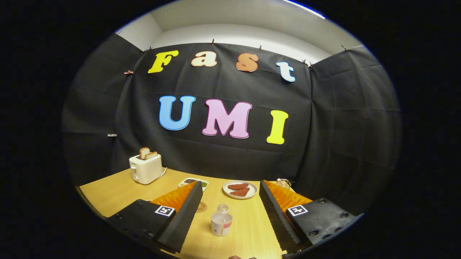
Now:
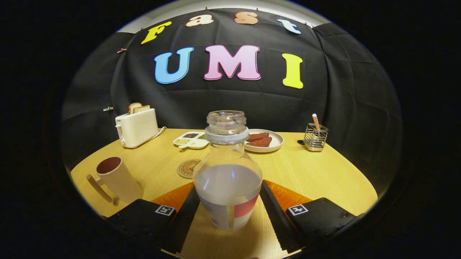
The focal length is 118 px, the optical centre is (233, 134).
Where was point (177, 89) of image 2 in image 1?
[179, 137]
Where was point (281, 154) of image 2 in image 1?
[254, 201]
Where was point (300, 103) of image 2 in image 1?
[279, 156]
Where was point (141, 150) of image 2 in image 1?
[152, 187]
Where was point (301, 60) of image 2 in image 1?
[287, 116]
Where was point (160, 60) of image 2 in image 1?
[165, 102]
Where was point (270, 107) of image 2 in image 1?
[253, 160]
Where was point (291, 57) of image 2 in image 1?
[278, 113]
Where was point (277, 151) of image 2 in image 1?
[251, 198]
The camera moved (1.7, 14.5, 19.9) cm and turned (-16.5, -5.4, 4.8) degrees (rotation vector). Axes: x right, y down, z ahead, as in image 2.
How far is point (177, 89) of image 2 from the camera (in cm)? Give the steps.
Same point in image 1: (179, 137)
Lens distortion: too large to triangulate
Depth ≈ 64.5 cm
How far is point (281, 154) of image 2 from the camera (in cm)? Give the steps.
Same point in image 1: (254, 201)
Lens distortion: too large to triangulate
Depth ≈ 35.9 cm
